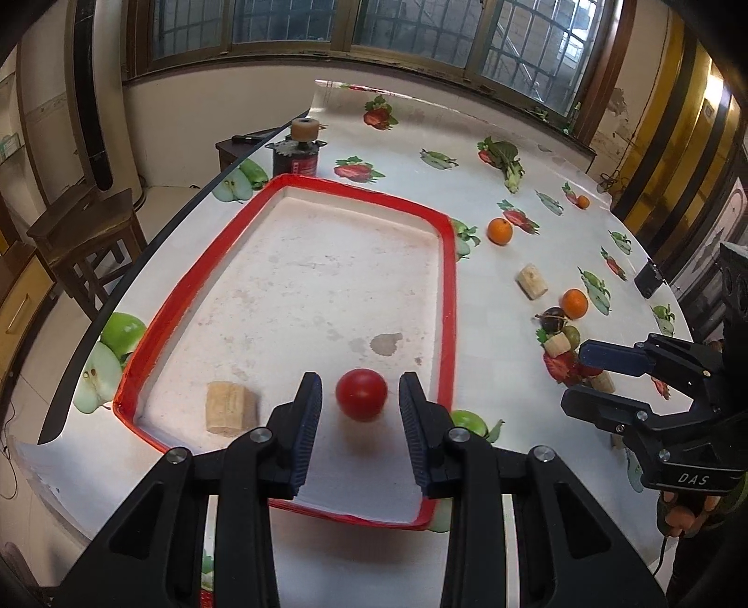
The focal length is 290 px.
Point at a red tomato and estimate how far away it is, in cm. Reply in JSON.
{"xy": [362, 389], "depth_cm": 16.7}
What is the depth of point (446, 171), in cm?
45.8
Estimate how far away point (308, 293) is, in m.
0.24
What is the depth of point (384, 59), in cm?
99.5
